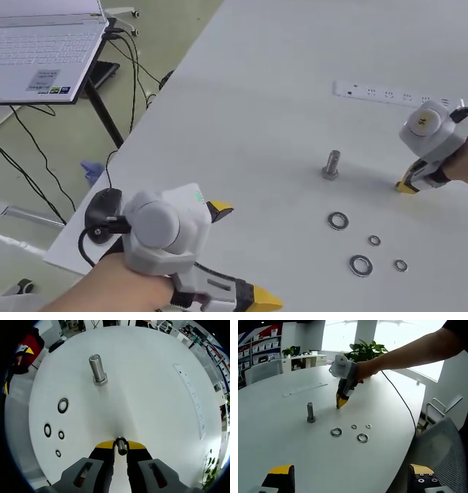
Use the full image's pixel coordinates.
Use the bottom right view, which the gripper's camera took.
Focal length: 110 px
<question>What is the true 3D distance from pixel <411, 400> to the large bolt @ <311, 412>?</question>
<answer>66.9 cm</answer>
<question>Pixel <268, 407> vs the large bolt @ <311, 412>, which is nearer the lens?</question>
<answer>The large bolt @ <311, 412></answer>
<question>At what distance from the camera does pixel <269, 352> appear?</question>
<answer>288.8 cm</answer>
<question>If I drew a straight line from pixel <268, 407> to pixel <300, 366>, how long would it be?</question>
<answer>297.5 cm</answer>
<question>Depth of pixel <380, 475> from the viewer?</question>
<answer>20.5 cm</answer>
